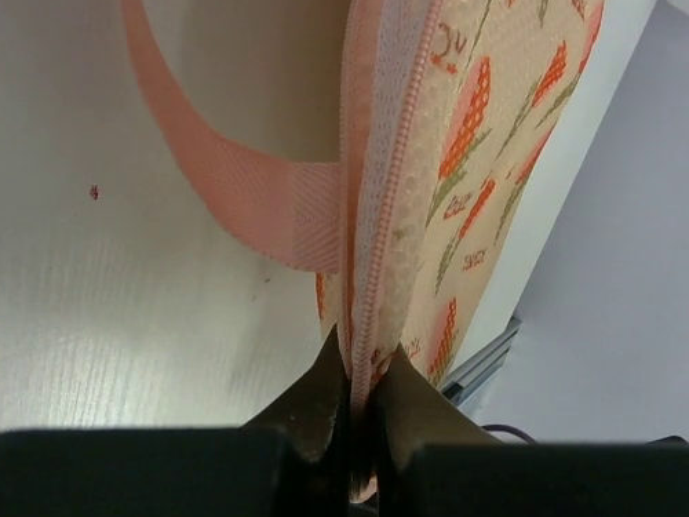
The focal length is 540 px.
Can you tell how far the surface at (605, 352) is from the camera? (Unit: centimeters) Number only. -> 67.0
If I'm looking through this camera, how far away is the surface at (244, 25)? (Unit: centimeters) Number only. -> 14.0
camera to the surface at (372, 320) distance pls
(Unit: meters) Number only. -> 0.100
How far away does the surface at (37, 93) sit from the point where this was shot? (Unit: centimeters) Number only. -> 10.8
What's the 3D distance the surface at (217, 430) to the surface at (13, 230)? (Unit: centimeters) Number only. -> 10.4
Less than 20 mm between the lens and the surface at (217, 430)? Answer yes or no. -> No.
